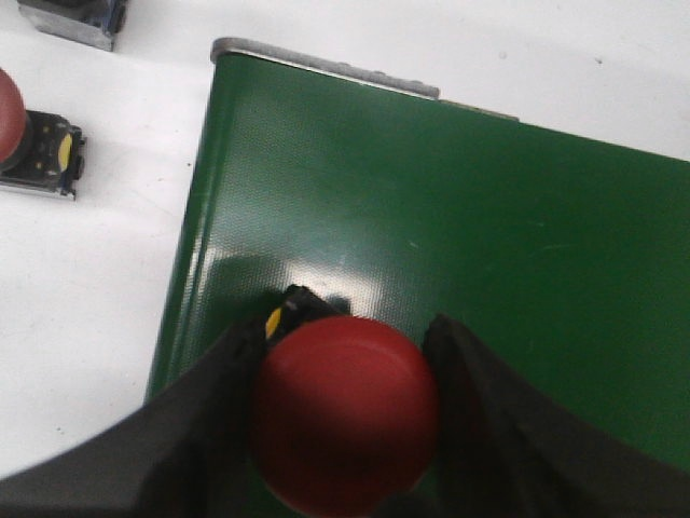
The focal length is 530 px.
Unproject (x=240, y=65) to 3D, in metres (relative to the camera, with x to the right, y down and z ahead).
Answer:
(-0.036, -0.058, 0.182)

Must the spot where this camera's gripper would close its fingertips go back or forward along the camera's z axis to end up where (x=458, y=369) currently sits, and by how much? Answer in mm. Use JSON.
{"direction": "back", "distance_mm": 23}

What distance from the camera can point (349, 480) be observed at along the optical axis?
100 mm

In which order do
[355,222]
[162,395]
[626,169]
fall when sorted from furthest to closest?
[626,169], [355,222], [162,395]

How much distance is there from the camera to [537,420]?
7.4 cm

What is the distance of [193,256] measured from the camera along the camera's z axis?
0.176 metres

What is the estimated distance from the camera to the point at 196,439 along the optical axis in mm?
68

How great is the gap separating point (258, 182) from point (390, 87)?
0.193 ft

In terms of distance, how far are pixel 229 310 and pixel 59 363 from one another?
10.4cm

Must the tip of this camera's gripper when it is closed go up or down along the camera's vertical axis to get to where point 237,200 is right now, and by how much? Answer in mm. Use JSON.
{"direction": "up", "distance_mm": 45}

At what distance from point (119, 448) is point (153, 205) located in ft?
0.624

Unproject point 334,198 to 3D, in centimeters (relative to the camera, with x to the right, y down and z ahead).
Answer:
(-0.4, -1.4, 18.5)

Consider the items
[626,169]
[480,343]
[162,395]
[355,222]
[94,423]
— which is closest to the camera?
[162,395]

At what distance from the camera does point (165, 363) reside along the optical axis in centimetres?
17.1

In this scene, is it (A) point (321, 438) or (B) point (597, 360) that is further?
(B) point (597, 360)

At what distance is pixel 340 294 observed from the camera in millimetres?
183

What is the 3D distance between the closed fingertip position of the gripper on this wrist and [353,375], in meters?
0.015

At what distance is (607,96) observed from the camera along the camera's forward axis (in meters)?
0.291

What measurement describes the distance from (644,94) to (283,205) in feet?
0.751

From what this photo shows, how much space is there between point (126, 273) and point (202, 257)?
3.11 inches

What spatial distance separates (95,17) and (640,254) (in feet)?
0.771

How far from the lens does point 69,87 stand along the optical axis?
9.33 inches

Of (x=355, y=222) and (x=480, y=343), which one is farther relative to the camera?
(x=355, y=222)

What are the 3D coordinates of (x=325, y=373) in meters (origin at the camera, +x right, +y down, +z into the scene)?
(-0.004, 0.027, 0.103)

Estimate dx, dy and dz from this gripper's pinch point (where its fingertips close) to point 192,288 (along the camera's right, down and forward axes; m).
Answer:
(-0.050, -0.016, 0.058)

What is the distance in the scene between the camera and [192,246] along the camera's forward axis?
17.7cm

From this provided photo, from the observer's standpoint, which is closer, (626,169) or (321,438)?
(321,438)
